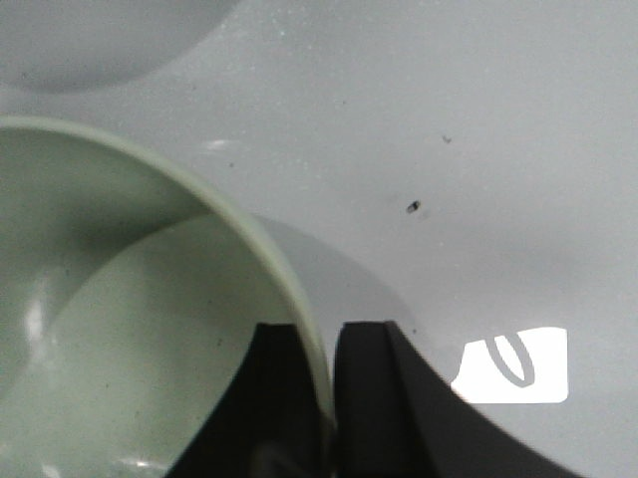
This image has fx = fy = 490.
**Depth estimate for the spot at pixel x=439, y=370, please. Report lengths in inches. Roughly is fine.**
Maybe 6 inches.

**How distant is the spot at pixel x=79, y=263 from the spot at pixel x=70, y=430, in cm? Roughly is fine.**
Around 5 centimeters, point to point.

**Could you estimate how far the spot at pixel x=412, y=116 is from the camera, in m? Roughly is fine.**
Roughly 0.14 meters from the viewpoint.

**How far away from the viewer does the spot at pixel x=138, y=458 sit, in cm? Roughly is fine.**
About 14 centimeters.

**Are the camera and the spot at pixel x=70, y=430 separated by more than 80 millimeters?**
yes

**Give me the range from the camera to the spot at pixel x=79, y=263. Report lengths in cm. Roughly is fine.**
Roughly 14 centimeters from the viewpoint.

